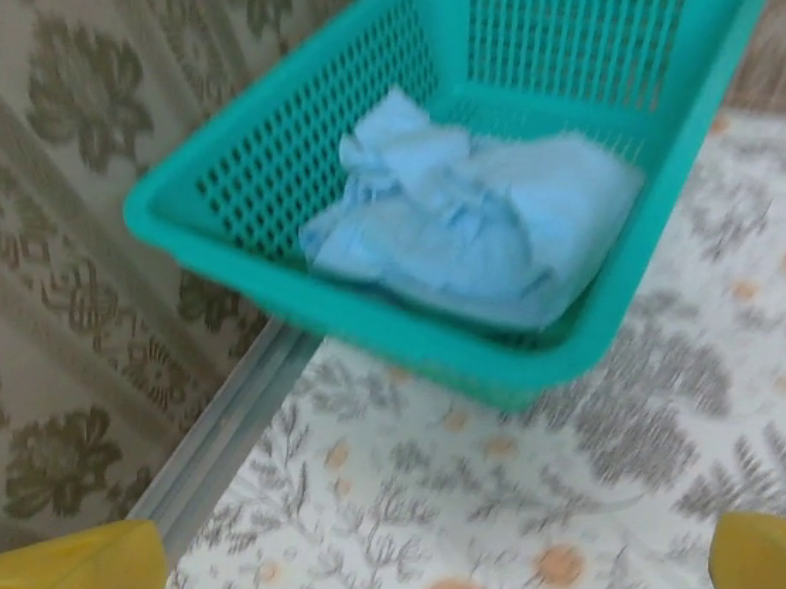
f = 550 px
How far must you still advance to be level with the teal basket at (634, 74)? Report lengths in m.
Approximately 0.404 metres.
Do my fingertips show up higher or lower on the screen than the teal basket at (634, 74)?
Lower.
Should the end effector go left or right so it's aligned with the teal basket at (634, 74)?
Right.
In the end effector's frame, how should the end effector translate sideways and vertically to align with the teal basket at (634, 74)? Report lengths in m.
Right: 0.159 metres, up: 0.073 metres.
